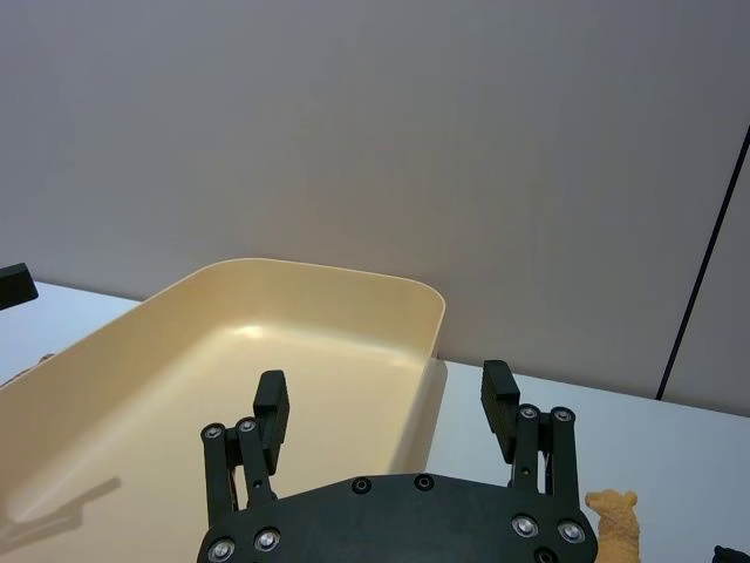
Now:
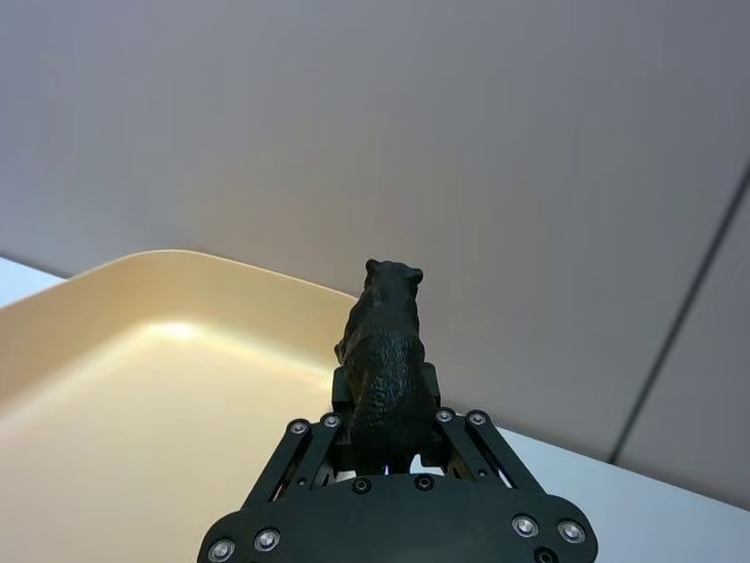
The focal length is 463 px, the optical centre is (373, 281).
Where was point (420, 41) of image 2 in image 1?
[460, 50]
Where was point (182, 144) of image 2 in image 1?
[244, 163]
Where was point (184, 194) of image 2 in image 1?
[247, 207]
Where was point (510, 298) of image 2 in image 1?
[554, 262]
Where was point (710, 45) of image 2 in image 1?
[706, 27]
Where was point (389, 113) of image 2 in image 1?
[436, 113]
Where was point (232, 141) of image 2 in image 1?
[292, 154]
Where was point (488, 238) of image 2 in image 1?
[530, 212]
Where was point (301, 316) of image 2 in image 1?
[364, 304]
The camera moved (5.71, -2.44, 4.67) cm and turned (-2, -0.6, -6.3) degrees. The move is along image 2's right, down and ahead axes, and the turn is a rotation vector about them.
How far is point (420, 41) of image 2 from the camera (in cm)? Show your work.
In image 1: (460, 50)
Lens distortion: small
Without the rotation = (460, 50) rotated by (2, 0.6, 6.3) degrees = (493, 40)
Shift in x = 493 − 420 = 73 px
Pixels from centre = 493 − 373 = 120 px
Depth = (focal length × move right − pixels from centre × move ahead) / shift = (463 × 5.71 − 120 × 4.67) / 73 = (2643.73 − 560.4) / 73 = 2083.33 / 73 = 28.5 cm
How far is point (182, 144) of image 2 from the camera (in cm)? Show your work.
In image 1: (244, 163)
Lens distortion: small
Without the rotation = (244, 163) rotated by (2, 0.6, 6.3) degrees = (263, 133)
Shift in x = 263 − 182 = 81 px
Pixels from centre = 263 − 373 = -110 px
Depth = (focal length × move right − pixels from centre × move ahead) / shift = (463 × 5.71 − (-110) × 4.67) / 81 = (2643.73 − (-513.7)) / 81 = 3157.43 / 81 = 39.0 cm
